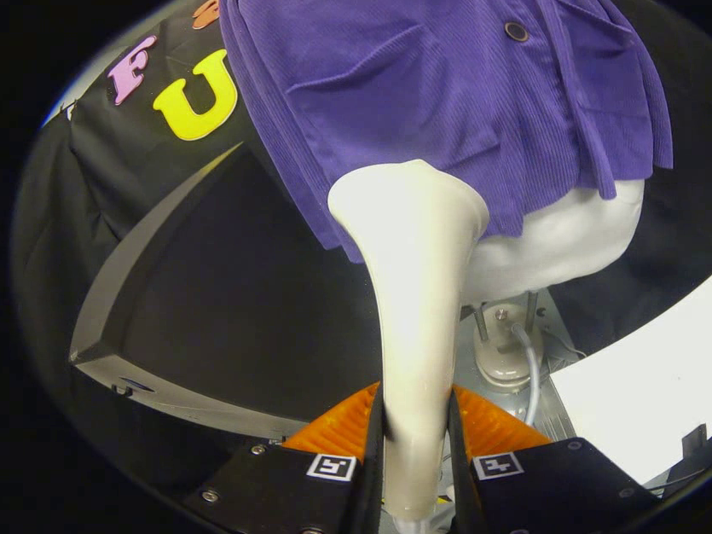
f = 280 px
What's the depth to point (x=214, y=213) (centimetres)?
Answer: 23.5 centimetres
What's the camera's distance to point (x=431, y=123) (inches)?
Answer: 6.8 inches
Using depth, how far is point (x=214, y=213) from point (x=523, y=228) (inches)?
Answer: 11.2 inches
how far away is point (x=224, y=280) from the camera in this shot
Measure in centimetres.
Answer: 22.6 centimetres
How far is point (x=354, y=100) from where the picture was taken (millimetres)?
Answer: 169 millimetres
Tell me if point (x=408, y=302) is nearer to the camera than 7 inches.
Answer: Yep
